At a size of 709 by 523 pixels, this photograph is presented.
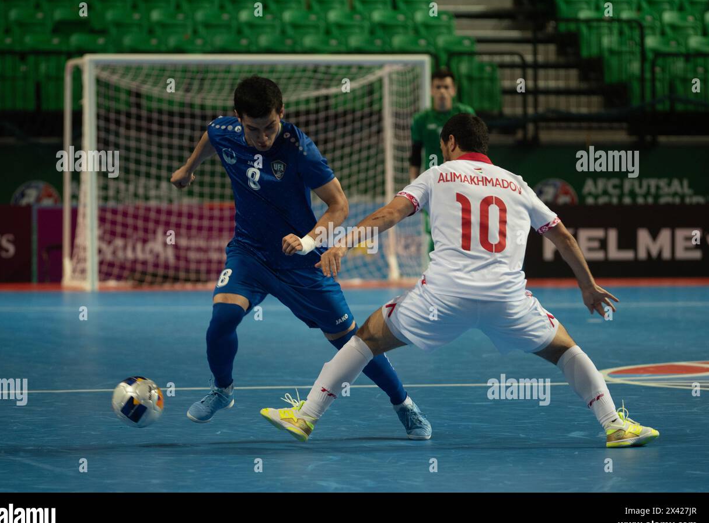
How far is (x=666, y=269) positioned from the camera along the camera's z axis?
18.3 metres

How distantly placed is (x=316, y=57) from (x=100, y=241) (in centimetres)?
420

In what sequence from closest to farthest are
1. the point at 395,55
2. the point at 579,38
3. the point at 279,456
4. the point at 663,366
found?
the point at 279,456 < the point at 663,366 < the point at 395,55 < the point at 579,38

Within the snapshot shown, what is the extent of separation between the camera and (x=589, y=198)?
18592 millimetres

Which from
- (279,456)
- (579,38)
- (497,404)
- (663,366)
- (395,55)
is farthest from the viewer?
(579,38)

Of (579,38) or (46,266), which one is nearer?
(46,266)

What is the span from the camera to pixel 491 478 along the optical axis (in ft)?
15.6

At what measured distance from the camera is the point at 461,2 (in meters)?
22.0

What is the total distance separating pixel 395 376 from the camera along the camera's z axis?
597 cm

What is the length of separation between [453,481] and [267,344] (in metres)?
5.62

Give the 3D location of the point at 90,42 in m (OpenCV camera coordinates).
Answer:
(-4.25, -3.52, 18.39)

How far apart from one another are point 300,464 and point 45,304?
9.55 meters

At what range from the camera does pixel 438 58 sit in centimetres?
1900

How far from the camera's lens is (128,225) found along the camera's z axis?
55.4ft

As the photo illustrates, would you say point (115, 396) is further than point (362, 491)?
Yes

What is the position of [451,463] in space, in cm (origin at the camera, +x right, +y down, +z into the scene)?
(43, 90, 511)

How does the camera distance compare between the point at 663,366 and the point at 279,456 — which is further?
the point at 663,366

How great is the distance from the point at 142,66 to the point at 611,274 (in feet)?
26.5

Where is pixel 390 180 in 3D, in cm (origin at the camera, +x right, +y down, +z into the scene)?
(54, -123, 1730)

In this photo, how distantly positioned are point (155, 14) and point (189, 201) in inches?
140

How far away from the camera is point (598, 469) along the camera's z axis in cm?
493

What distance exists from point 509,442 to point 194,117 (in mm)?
13446

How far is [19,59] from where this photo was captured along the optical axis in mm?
17849
